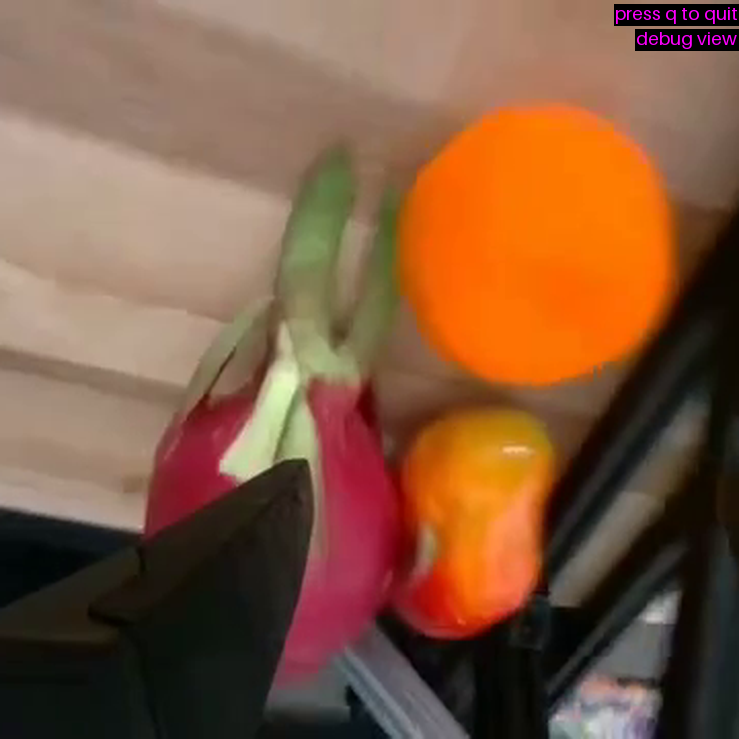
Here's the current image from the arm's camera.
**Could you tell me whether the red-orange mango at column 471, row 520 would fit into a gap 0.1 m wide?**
Yep.

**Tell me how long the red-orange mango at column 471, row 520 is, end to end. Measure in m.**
Approximately 0.089 m.

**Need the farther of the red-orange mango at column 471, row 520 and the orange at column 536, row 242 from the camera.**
The red-orange mango.

